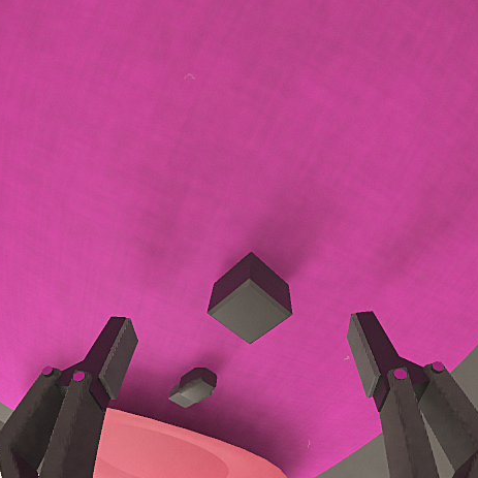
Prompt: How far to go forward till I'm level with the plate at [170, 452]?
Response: 1.3 centimetres

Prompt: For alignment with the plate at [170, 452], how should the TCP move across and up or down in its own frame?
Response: Left 6.7 centimetres; down 16.1 centimetres

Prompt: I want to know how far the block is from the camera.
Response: 10.9 centimetres

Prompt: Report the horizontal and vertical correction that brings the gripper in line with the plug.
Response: Left 2.7 centimetres; down 4.5 centimetres

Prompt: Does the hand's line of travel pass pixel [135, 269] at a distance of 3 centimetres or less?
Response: No

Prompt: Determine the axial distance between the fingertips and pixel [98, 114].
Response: 1.8 centimetres

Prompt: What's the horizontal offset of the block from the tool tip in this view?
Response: Right 0.5 centimetres

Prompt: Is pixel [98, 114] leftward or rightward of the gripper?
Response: Left

